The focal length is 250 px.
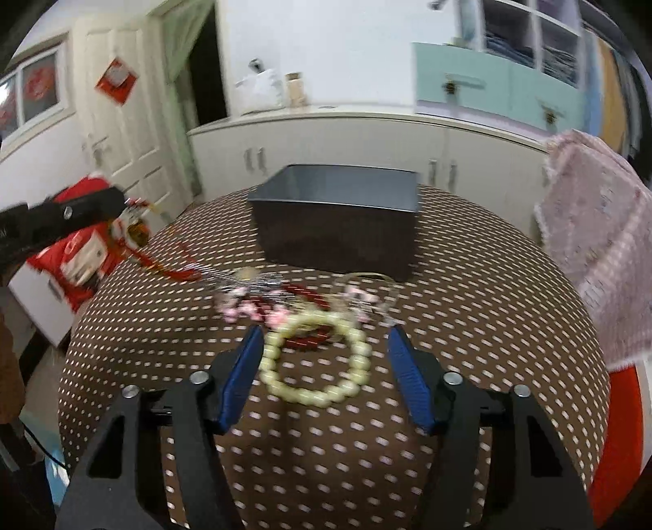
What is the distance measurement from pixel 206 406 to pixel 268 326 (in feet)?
0.372

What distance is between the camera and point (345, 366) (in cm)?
15.4

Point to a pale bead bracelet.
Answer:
(281, 383)

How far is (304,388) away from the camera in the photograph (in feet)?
0.470

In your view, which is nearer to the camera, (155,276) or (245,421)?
(245,421)

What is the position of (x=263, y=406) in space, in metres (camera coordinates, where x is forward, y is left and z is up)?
(0.134, 0.038, -0.085)

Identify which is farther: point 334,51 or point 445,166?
point 334,51

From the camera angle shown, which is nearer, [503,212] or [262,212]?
[262,212]

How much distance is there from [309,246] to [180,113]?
2.317 meters

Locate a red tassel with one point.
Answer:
(162,267)

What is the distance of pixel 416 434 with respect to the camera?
0.113m

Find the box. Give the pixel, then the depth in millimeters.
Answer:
(338, 220), 190 millimeters

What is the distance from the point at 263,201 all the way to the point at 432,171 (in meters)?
0.767

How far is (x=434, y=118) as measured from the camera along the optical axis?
668 mm

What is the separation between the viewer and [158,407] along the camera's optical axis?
0.199ft

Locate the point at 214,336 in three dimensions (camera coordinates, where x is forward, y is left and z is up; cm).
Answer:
(17.6, 8.5, -5.3)

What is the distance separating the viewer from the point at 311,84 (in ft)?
3.530

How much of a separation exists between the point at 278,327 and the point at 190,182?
2.410m

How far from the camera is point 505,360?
0.138 m

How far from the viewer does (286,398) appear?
5.33 inches
